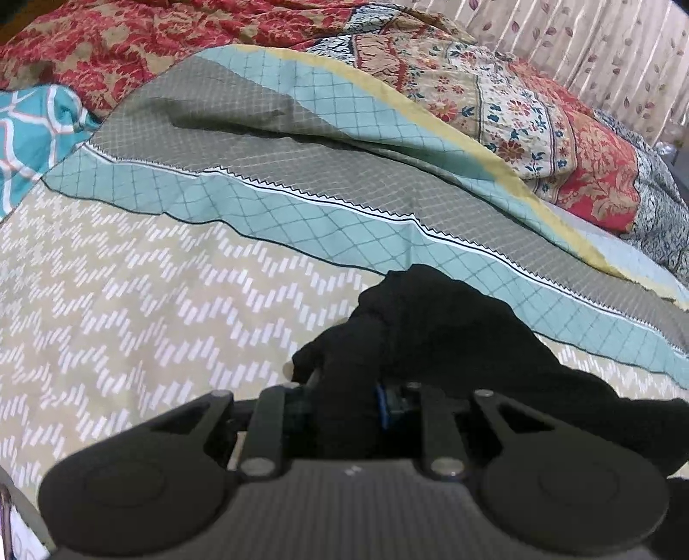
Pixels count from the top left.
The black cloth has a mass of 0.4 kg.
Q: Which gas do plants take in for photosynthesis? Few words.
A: Carbon dioxide
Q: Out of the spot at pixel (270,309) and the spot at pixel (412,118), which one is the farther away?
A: the spot at pixel (412,118)
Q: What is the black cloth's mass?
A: The black cloth has a mass of 0.4 kg.
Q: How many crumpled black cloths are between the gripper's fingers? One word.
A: One
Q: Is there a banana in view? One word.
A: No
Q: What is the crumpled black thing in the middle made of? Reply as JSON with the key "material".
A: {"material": "fabric"}
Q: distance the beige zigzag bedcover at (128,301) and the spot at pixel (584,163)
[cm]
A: 59.1cm
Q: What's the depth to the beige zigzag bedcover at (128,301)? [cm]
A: 18.9cm
